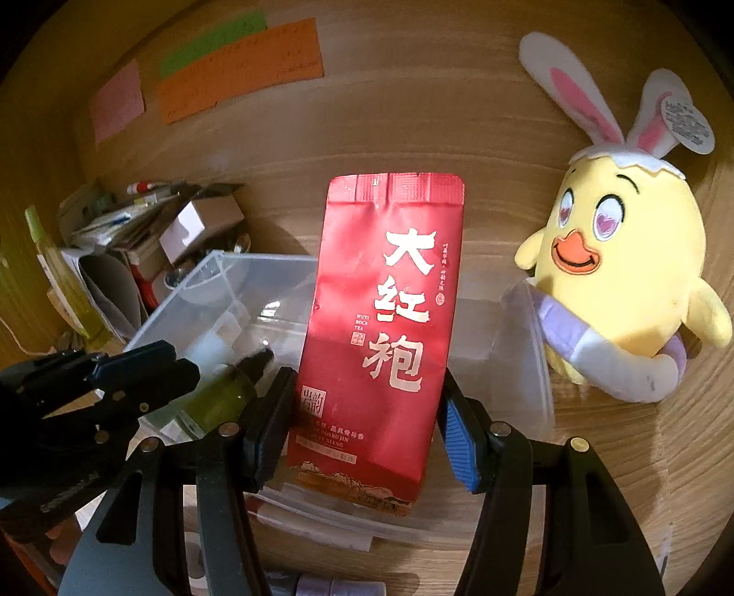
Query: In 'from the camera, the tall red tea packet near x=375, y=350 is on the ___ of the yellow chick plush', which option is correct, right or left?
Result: left
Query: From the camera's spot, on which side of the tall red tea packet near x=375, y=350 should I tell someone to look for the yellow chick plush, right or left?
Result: right
